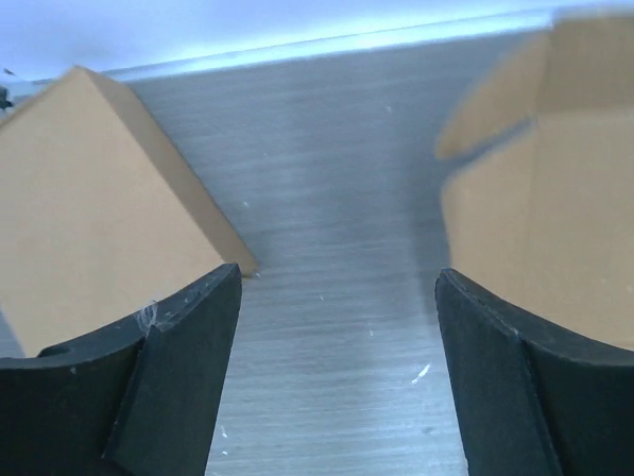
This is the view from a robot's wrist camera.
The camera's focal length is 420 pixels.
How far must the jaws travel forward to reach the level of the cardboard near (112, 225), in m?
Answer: Around 0.145 m forward.
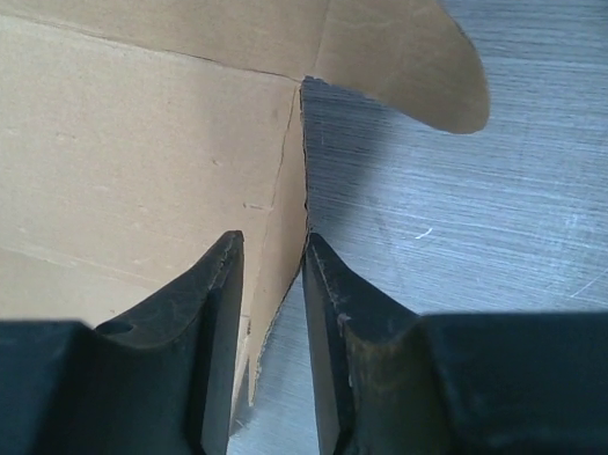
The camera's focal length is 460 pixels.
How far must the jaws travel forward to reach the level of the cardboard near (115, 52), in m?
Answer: Around 0.104 m forward.
